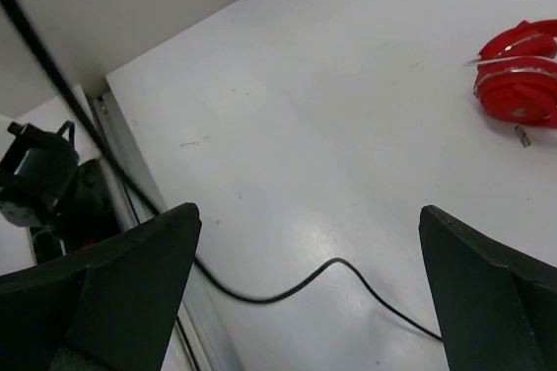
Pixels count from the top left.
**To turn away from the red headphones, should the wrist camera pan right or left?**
Left

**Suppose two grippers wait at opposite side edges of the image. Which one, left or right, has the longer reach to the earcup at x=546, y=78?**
Left

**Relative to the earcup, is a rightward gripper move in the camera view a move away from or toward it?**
Toward

